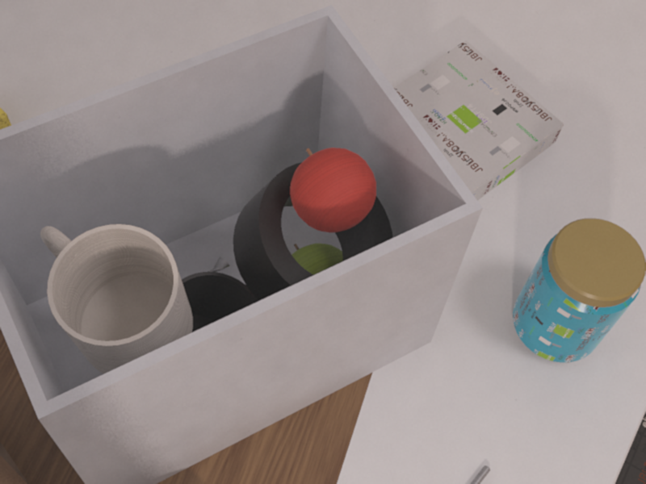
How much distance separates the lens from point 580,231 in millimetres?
684

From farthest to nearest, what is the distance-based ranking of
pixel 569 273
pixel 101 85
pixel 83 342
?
pixel 101 85
pixel 569 273
pixel 83 342

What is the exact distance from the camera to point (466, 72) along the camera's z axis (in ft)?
2.884

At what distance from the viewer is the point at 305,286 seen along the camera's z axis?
0.540 m

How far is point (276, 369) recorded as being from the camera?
2.045 ft

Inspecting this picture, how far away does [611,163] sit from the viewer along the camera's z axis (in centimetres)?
86.9

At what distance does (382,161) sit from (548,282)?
0.159 metres

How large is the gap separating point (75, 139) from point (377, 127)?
21.7 centimetres

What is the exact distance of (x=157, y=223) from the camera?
2.498ft

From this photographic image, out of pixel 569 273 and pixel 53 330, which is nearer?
pixel 569 273

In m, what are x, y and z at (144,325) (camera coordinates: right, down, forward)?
(-0.129, 0.060, 0.638)

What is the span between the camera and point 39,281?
74.2 cm

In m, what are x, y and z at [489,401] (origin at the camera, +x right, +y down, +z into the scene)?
(0.140, 0.134, 0.741)

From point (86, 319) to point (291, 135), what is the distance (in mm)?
237

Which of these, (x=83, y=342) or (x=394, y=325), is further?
(x=394, y=325)

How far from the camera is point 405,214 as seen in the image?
0.676 metres

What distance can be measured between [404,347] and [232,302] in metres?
0.149
